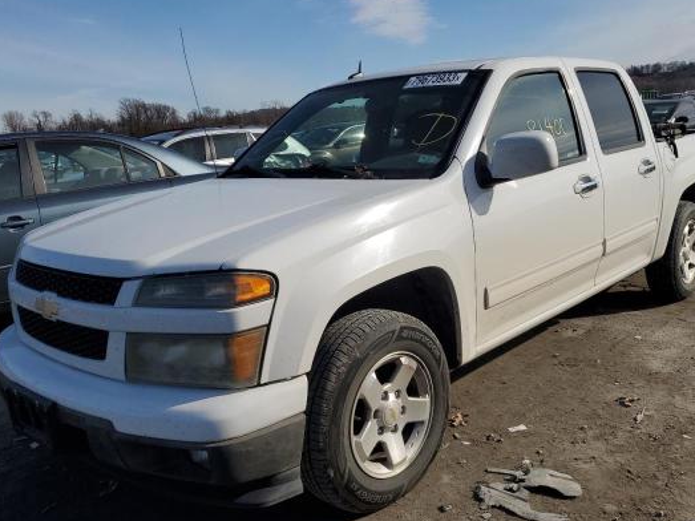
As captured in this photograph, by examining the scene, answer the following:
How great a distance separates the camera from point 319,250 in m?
2.35

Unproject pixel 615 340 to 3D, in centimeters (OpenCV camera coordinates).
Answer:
(179, 54, 434)

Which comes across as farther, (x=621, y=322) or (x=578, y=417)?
(x=621, y=322)

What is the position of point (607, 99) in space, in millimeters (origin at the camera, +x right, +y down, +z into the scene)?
(1670, -1035, 4209)

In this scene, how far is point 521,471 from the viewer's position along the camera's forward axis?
286cm

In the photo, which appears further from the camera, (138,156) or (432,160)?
(138,156)

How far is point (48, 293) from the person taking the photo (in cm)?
257

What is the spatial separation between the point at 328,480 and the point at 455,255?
108 centimetres

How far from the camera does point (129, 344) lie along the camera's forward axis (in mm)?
2245

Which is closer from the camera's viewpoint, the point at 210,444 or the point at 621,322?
the point at 210,444

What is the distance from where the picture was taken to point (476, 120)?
10.3 feet

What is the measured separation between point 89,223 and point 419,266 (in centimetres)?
144

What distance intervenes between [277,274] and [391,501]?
1090 mm

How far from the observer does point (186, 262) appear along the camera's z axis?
223 centimetres

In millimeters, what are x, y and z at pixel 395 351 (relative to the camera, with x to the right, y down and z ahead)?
(188, 357, 2579)

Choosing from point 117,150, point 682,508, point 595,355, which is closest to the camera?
point 682,508

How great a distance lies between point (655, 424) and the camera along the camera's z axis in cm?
318

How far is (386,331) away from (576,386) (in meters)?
1.72

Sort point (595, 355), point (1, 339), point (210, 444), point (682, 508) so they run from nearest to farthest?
point (210, 444) < point (682, 508) < point (1, 339) < point (595, 355)

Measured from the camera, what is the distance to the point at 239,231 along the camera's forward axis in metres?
2.43

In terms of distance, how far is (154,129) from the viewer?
1089 cm

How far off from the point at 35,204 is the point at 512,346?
3.76 metres

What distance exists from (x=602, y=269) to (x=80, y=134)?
4.31 metres
